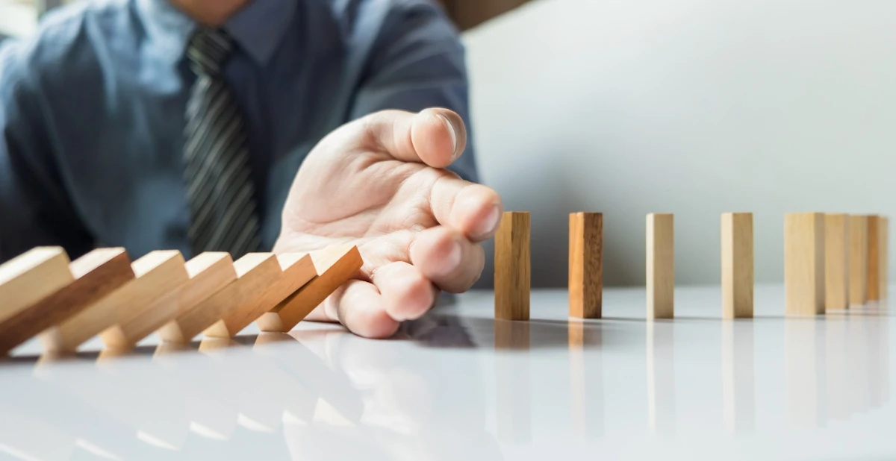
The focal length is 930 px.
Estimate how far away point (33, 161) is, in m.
1.026
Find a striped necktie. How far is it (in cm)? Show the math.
Position in the image: (218, 156)
Edge pixels: (205, 30), (234, 258)
Span in the image = sqrt((234 - 205)^2 + (258 - 30)^2) = 230 px
True span: about 24.0 cm
Distance = focal length * true span / span in the image = 930 * 24.0 / 230 = 97.0 cm
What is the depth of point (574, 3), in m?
1.140
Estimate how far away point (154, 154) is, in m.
1.033
